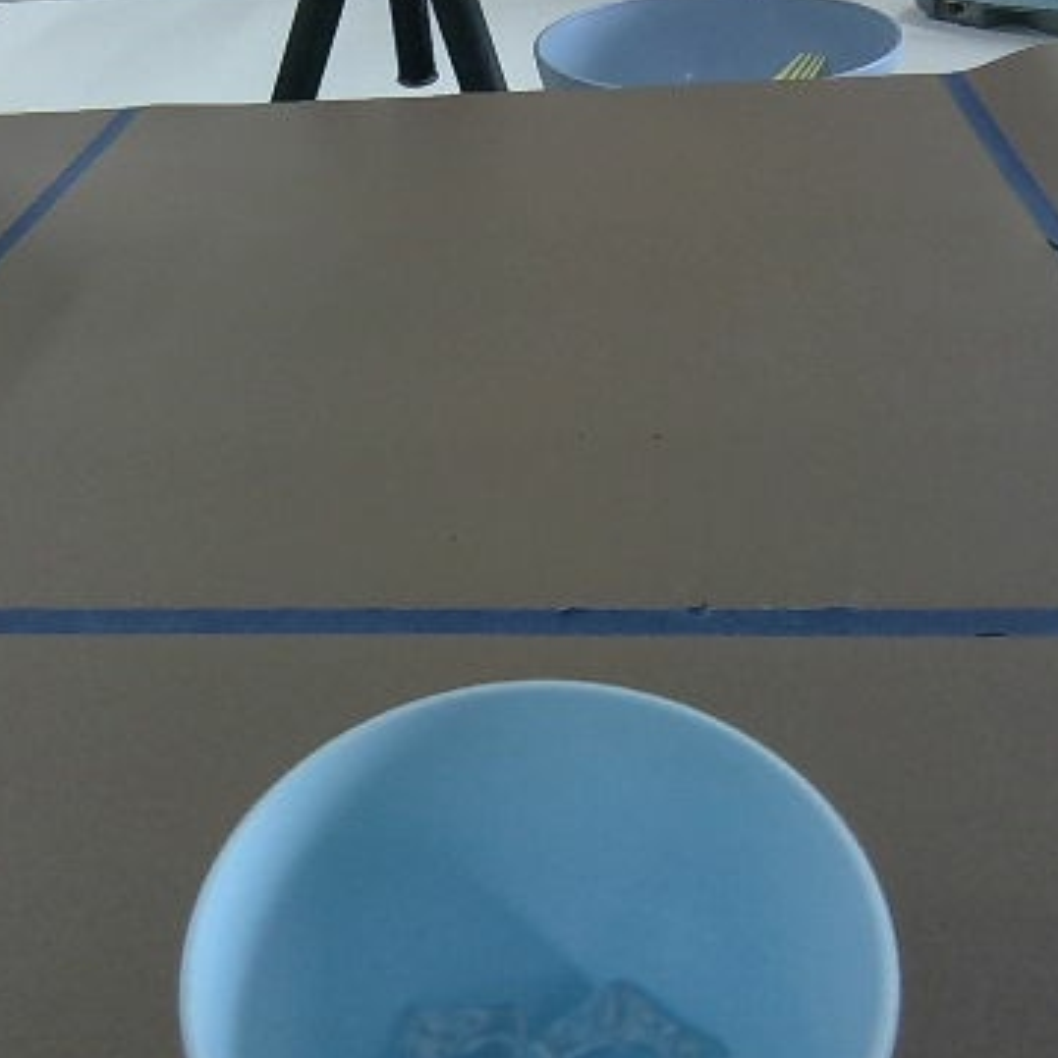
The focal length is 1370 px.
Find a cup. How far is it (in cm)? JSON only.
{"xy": [540, 932], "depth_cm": 19.3}
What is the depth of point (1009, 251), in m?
0.478
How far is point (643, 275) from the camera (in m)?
0.483
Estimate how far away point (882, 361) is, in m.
0.420
